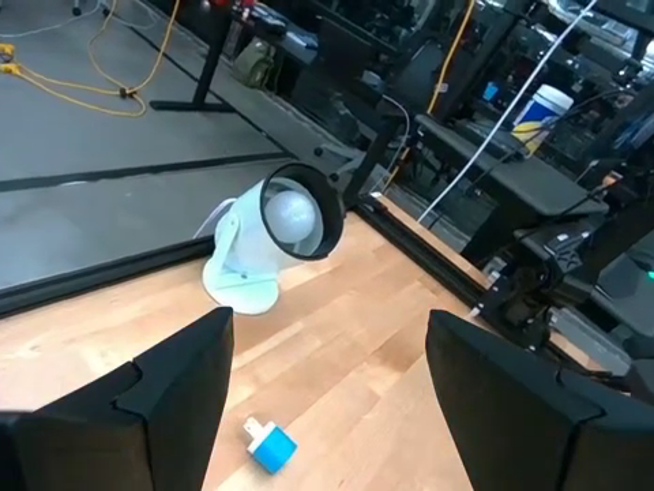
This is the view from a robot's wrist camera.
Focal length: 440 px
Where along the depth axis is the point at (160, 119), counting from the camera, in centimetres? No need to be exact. 281 centimetres
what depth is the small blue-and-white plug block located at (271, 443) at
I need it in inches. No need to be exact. 15 inches
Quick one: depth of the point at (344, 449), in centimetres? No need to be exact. 47 centimetres
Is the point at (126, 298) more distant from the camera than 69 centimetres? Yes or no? no
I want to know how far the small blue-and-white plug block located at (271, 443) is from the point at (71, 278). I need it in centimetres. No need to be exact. 26 centimetres
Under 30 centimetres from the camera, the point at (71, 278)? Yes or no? no
